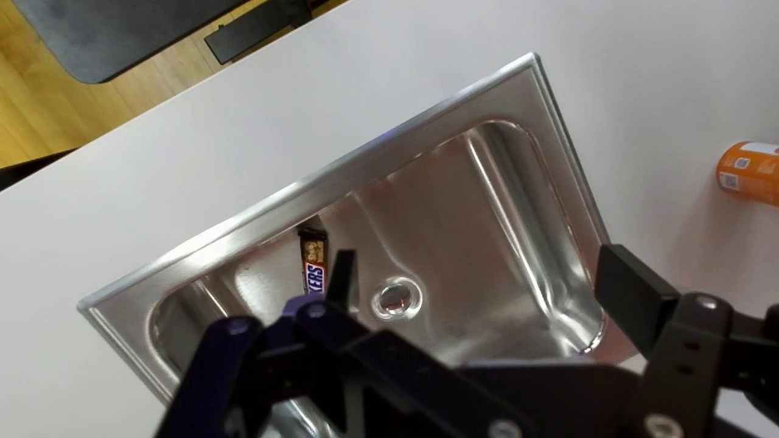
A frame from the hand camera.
how wide would u say the drain at [396, 302] is
[inches]

2.6 inches.

Estimate depth: the can at [747, 175]. [inches]

17.0 inches.

What's the range from the camera to the drain at [396, 302], in inches?

23.0 inches.

